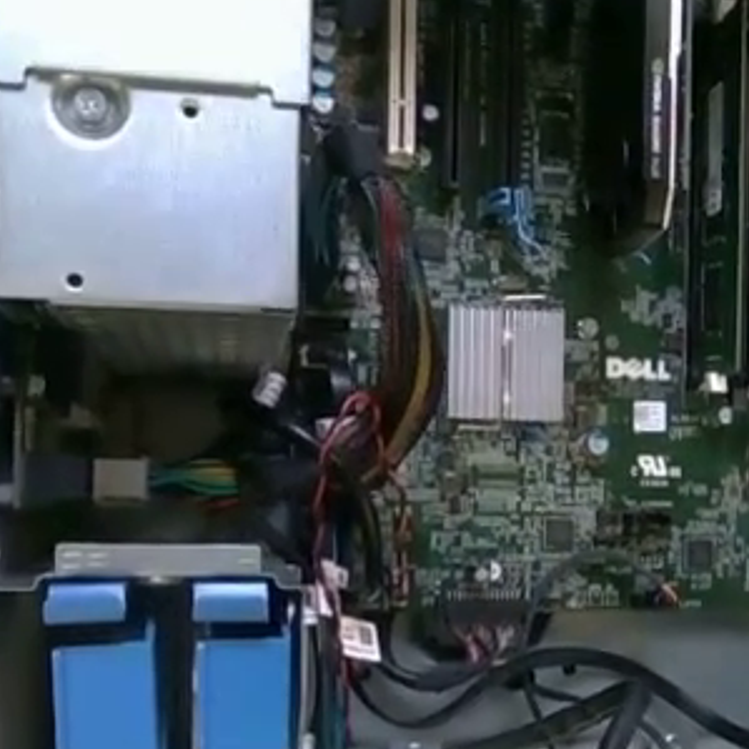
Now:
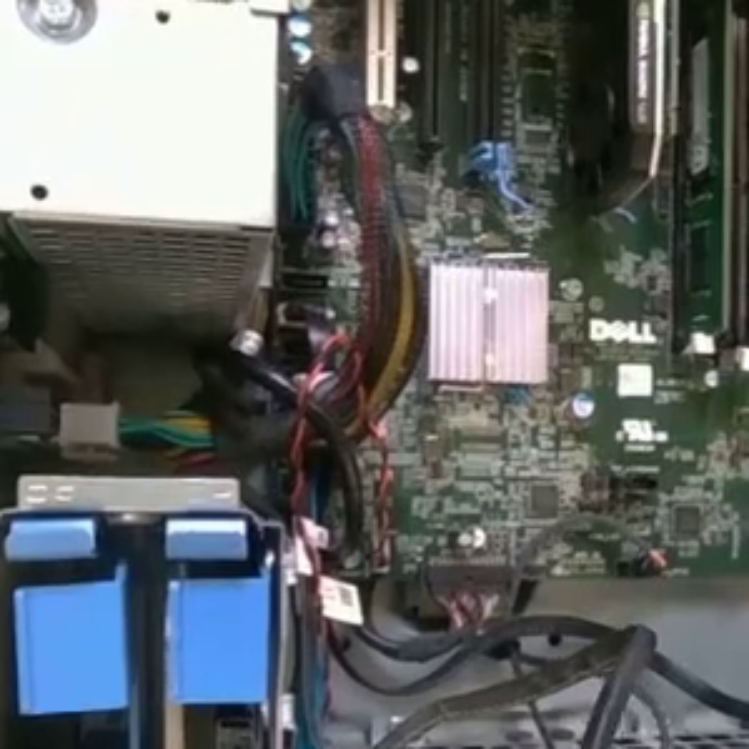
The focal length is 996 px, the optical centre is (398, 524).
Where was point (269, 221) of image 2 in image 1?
[291, 296]
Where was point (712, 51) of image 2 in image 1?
[727, 95]
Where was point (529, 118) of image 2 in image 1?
[547, 161]
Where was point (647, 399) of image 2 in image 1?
[661, 435]
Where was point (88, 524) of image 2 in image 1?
[120, 589]
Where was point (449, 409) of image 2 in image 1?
[467, 447]
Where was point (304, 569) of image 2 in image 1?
[325, 611]
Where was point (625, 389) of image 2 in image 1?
[639, 425]
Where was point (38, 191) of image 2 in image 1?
[74, 279]
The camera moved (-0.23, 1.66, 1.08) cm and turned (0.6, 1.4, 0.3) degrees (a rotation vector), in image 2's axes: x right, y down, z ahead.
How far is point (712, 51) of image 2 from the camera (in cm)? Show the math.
Same point in image 1: (727, 95)
Lens distortion: small
Corrected for the turn = (727, 95) rotated by (-0.6, -1.4, -0.3) degrees = (697, 109)
Shift in y = 109 - 51 = 58 px
Pixels from centre = 109 - 524 = -415 px
Depth = (focal length * move down - pixels from centre * move ahead) / shift = (996 * 1.66 - (-415) * 1.08) / 58 = (1653.36 - (-448.2)) / 58 = 2101.56 / 58 = 36.2 cm
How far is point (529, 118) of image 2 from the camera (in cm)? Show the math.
Same point in image 1: (547, 161)
Lens distortion: small
Corrected for the turn = (547, 161) rotated by (-0.6, -1.4, -0.3) degrees = (520, 173)
Shift in y = 173 - 118 = 55 px
Pixels from centre = 173 - 524 = -351 px
Depth = (focal length * move down - pixels from centre * move ahead) / shift = (996 * 1.66 - (-351) * 1.08) / 55 = (1653.36 - (-379.08)) / 55 = 2032.44 / 55 = 37.0 cm
